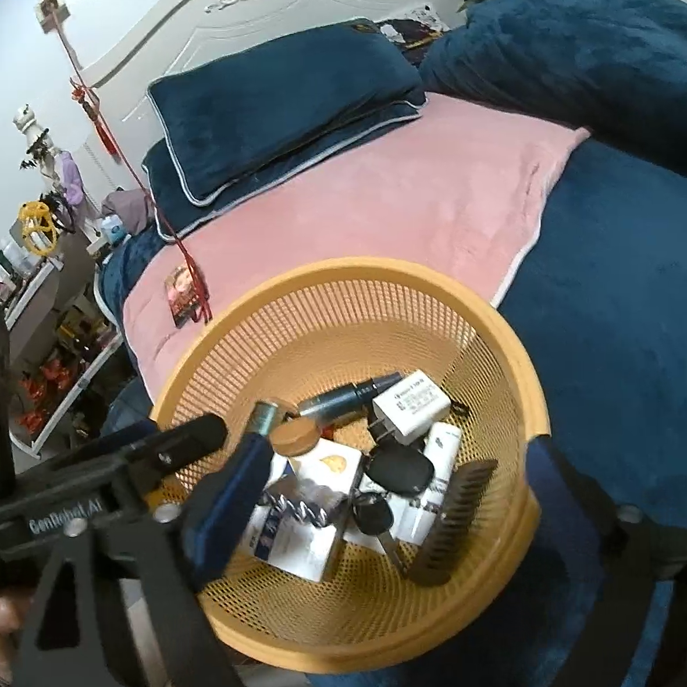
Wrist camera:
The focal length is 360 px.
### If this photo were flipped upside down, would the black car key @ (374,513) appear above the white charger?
yes

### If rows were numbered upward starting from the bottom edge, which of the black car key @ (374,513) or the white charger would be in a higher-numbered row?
the white charger

